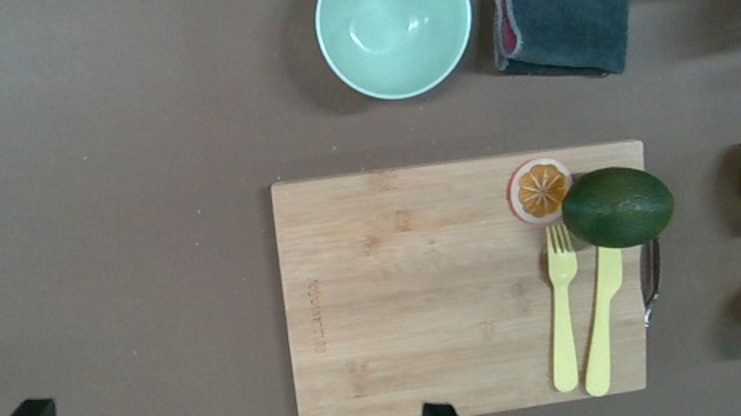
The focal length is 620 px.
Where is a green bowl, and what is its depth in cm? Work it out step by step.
Pixel: (394, 2)
Opposite edges: (316, 18), (471, 18)
Span in pixels = 471 - 316 = 155 px
True span ≈ 11.9 cm
Depth = focal length × true span / span in pixels = 620 × 11.9 / 155 = 47.6 cm
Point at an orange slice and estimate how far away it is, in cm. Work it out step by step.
Pixel: (540, 186)
Opposite edges: (527, 222), (549, 158)
Span in pixels = √((549 - 527)² + (222 - 158)²) = 68 px
True span ≈ 5.8 cm
Depth = focal length × true span / span in pixels = 620 × 5.8 / 68 = 52.9 cm
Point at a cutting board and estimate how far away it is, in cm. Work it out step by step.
Pixel: (418, 293)
Opposite edges: (456, 162), (486, 412)
Span in pixels = √((486 - 456)² + (412 - 162)²) = 252 px
True span ≈ 23.6 cm
Depth = focal length × true span / span in pixels = 620 × 23.6 / 252 = 58.1 cm
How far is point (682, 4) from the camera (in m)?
0.532
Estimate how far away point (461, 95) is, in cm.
53.6
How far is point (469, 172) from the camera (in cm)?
53.3
